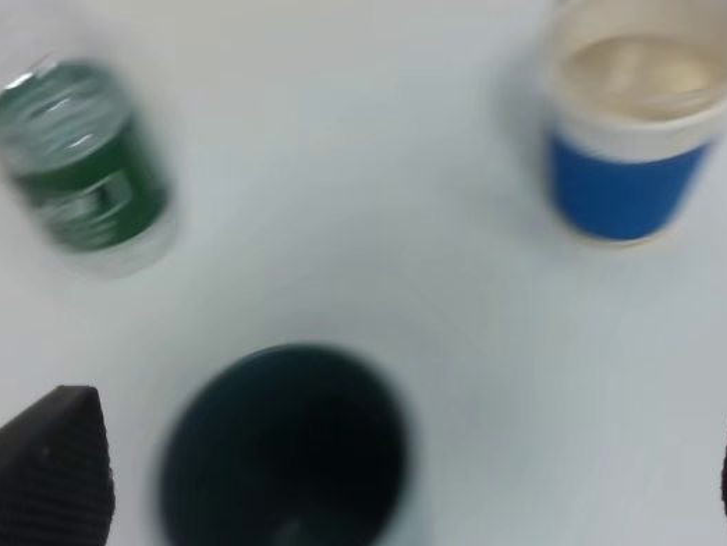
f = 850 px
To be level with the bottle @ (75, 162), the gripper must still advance 22.6 cm.
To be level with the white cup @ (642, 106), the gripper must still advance 20.7 cm.
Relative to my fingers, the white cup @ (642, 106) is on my right.
